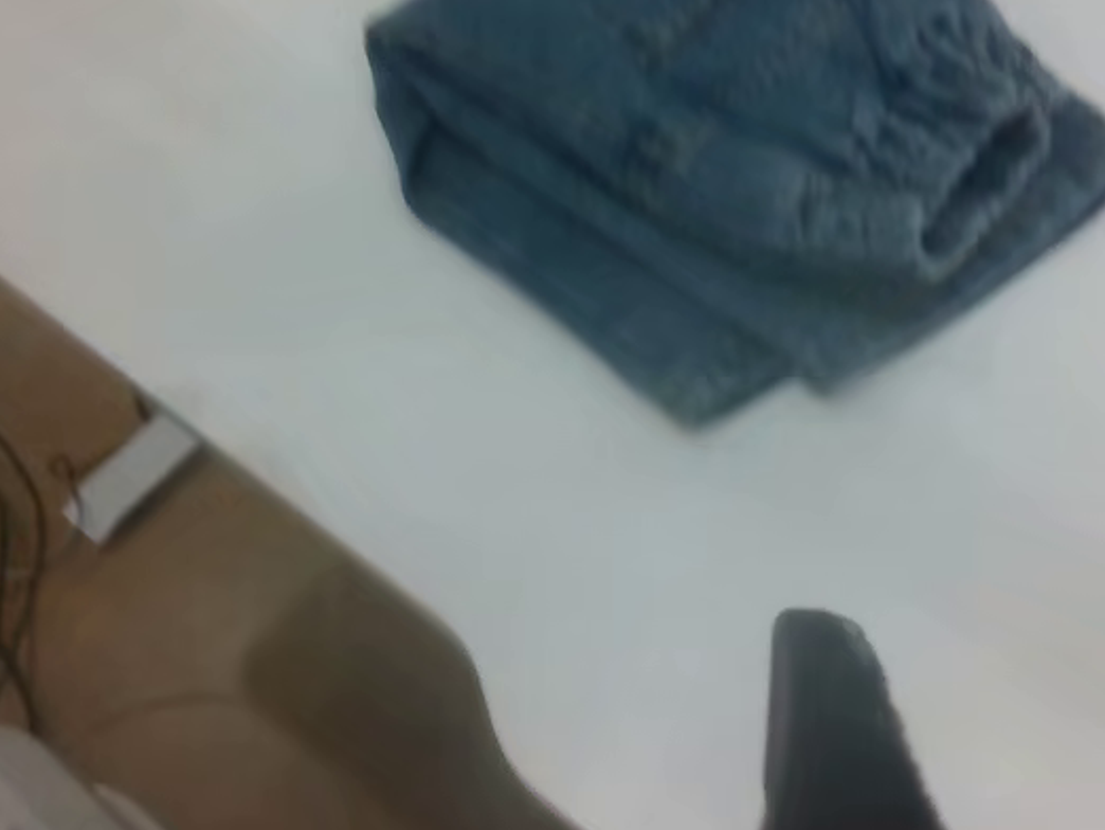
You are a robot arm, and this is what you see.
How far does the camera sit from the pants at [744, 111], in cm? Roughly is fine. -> 55
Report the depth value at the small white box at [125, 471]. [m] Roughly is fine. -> 0.51
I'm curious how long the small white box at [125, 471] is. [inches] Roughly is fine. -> 2
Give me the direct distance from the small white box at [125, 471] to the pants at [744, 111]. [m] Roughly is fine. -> 0.29
